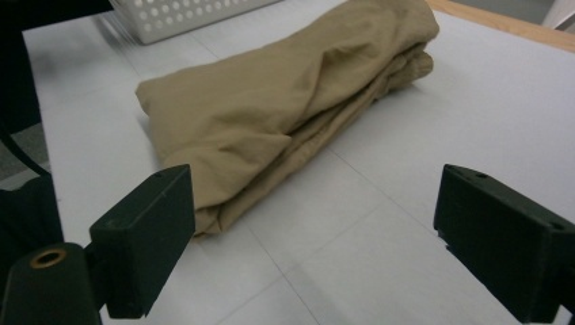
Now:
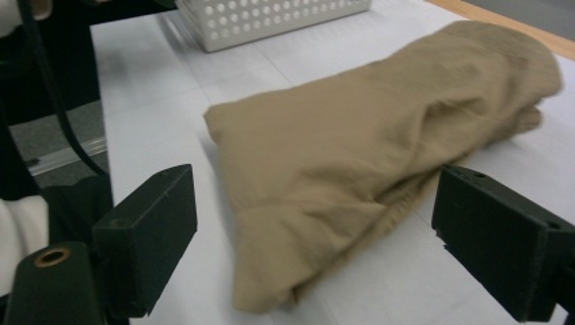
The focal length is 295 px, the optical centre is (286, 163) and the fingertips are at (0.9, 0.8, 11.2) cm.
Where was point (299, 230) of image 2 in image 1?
[214, 162]
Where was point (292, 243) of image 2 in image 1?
[207, 173]
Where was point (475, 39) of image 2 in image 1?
[372, 1]
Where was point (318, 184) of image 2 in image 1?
[232, 127]
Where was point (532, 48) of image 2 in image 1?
[412, 1]
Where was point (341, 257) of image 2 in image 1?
[258, 188]
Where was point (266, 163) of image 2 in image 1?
[187, 117]
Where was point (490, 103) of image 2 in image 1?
[379, 47]
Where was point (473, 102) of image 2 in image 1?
[365, 47]
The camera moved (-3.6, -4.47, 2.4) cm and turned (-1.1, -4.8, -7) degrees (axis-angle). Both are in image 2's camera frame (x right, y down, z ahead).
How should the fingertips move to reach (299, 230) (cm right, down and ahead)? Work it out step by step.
Match in image 1: (214, 162)
Lens distortion: small
Corrected for the turn = (214, 162) rotated by (1.1, 4.8, 7) degrees = (241, 149)
Shift in y = 149 - 230 = -81 px
Pixels from centre = 149 - 163 = -14 px
Depth = (focal length × move down - pixels from centre × move ahead) / shift = (295 × (-4.47) - (-14) × 2.4) / (-81) = (-1318.65 - (-33.6)) / (-81) = -1285.05 / (-81) = 15.9 cm
Right of the camera = (x - centre x) × depth / focal length = (299 - 286) × 15.9 / 295 = 0.7 cm
Down from the camera = (y - centre y) × depth / focal length = (230 - 163) × 15.9 / 295 = 3.6 cm
From the fingertips = (right, down, depth) - fingertips = (0.7, 3.6, 15.9) - (0.9, 0.8, 11.2) = (-0.2, 2.8, 4.7) cm
Would closing now pinch that exact spot? no
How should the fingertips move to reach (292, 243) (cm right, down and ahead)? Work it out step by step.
Match in image 1: (207, 173)
Lens distortion: small
Corrected for the turn = (207, 173) rotated by (1.1, 4.8, 7) degrees = (233, 159)
Shift in y = 159 - 243 = -84 px
Pixels from centre = 159 - 163 = -4 px
Depth = (focal length × move down - pixels from centre × move ahead) / shift = (295 × (-4.47) - (-4) × 2.4) / (-84) = (-1318.65 - (-9.6)) / (-84) = -1309.05 / (-84) = 15.6 cm
Right of the camera = (x - centre x) × depth / focal length = (292 - 286) × 15.6 / 295 = 0.3 cm
Down from the camera = (y - centre y) × depth / focal length = (243 - 163) × 15.6 / 295 = 4.2 cm
From the fingertips = (right, down, depth) - fingertips = (0.3, 4.2, 15.6) - (0.9, 0.8, 11.2) = (-0.6, 3.4, 4.4) cm
Would closing now pinch that exact spot? no
